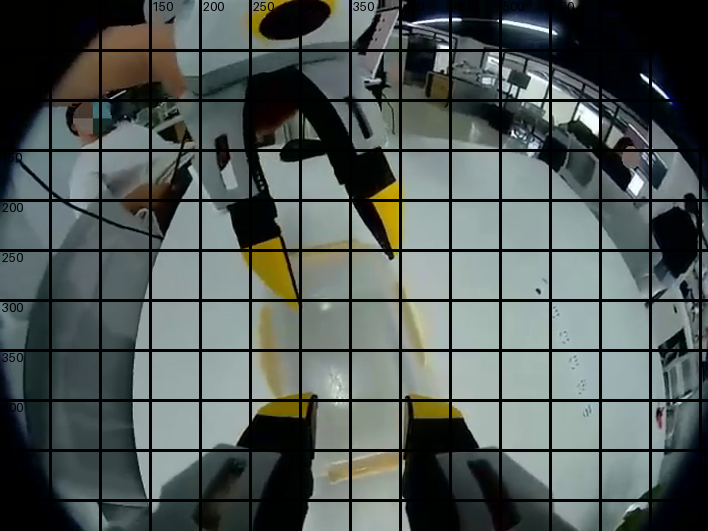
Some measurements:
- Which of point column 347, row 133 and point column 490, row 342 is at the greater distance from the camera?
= point column 490, row 342
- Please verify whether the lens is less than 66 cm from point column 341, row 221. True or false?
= true
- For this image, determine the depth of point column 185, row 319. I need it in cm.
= 23.4
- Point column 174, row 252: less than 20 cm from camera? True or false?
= false
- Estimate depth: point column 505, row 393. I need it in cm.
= 20.0
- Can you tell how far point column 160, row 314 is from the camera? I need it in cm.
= 23.4
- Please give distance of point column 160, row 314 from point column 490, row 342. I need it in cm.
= 42.3
